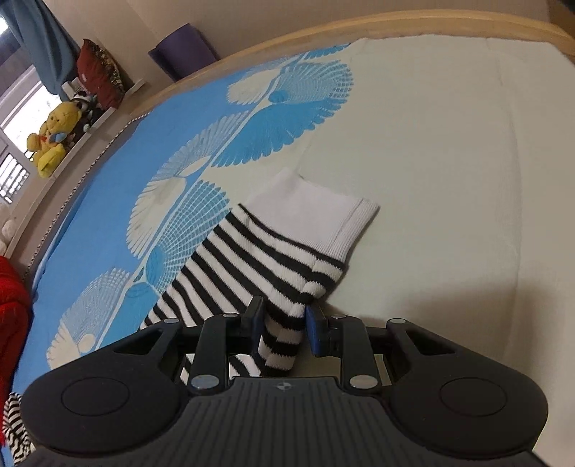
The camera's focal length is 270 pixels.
camera range to the surface at [470, 90] (cm): 20.3
depth of the white cuff at [323, 215] (cm): 19.3
the surface at [289, 158] z distance from camera (cm): 26.5
the surface at [176, 325] distance to camera (cm): 8.5
distance from camera to the surface at [320, 188] (cm): 21.1
depth to the surface at [471, 333] (cm): 11.1
